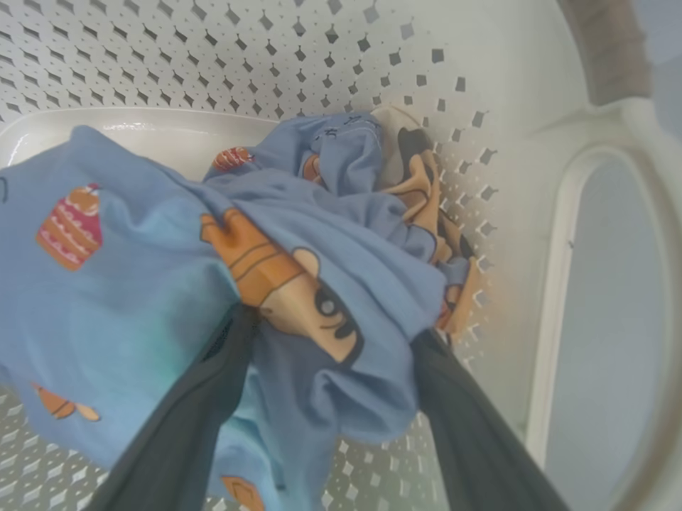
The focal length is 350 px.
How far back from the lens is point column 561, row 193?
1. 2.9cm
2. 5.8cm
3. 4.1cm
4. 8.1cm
4.

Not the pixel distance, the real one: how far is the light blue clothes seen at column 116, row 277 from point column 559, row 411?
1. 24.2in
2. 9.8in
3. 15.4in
2.

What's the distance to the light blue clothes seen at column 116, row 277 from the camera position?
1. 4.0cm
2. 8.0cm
2.

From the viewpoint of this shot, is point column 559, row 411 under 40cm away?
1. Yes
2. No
1.

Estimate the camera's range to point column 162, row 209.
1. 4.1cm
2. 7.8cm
2.

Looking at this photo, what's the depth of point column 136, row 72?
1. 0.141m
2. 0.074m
1.

